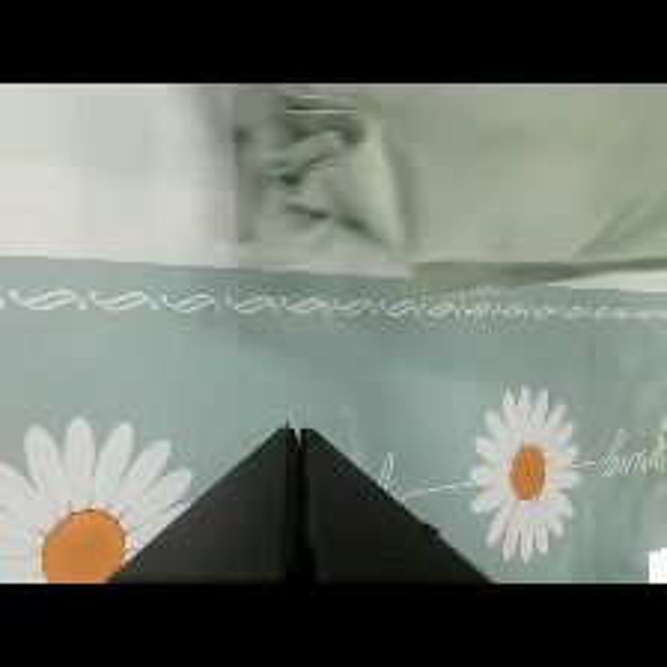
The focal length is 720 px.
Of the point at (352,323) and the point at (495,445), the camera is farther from the point at (495,445).
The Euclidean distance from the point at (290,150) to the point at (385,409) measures 15.7cm.
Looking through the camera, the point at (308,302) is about 38.9cm away.
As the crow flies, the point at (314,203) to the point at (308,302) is 5.4cm.
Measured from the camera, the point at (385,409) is 42.0cm away.
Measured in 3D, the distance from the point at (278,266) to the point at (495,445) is 20.0cm.
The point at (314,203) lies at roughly 39.3cm from the camera.
